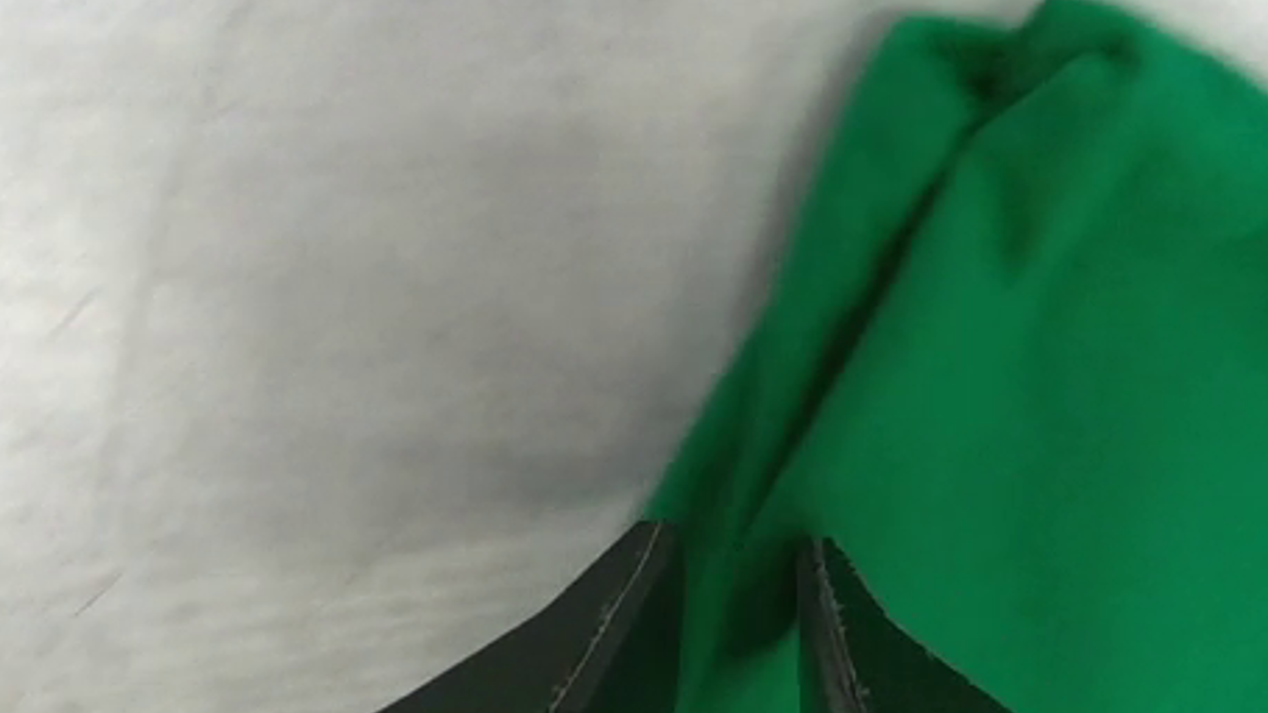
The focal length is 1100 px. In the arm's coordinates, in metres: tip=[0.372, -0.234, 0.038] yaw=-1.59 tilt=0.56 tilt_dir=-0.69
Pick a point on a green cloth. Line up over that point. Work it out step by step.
Green cloth: pixel (1157, 416)
Where the gripper would land: (704, 505)
Offset right in the image ~ 0.078 m
Offset up in the image ~ 0.002 m
Image right, in the arm's axes = (cos(yaw), sin(yaw)) = (cos(-1.59), sin(-1.59)) = (-0.019, -1.000)
Image up, in the arm's axes = (-sin(yaw), cos(yaw)) = (1.000, -0.019)
Move = offset right * image right + offset up * image up = 0.078 * (-0.019, -1.000) + 0.002 * (1.000, -0.019) = (0.001, -0.078) m
Goal = tip + move = (0.372, -0.234) + (0.001, -0.078) = (0.373, -0.312) m
Length of the move = sqrt(0.001**2 + (-0.078)**2) = 0.078 m
Lined up to begin with (within 0.02 m)? 0.078 >= 0.02, so no
